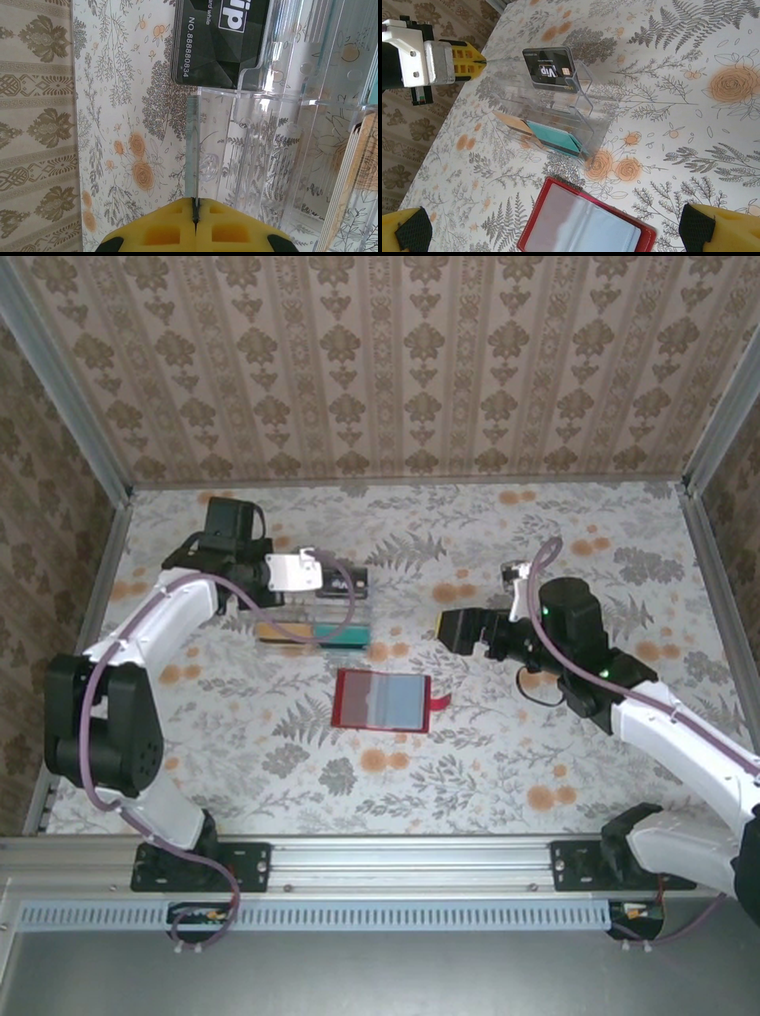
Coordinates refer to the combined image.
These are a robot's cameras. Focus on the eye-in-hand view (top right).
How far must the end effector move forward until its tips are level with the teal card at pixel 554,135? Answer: 217 millimetres.
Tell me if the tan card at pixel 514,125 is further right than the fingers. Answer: No.
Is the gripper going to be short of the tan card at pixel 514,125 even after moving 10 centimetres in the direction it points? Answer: Yes.
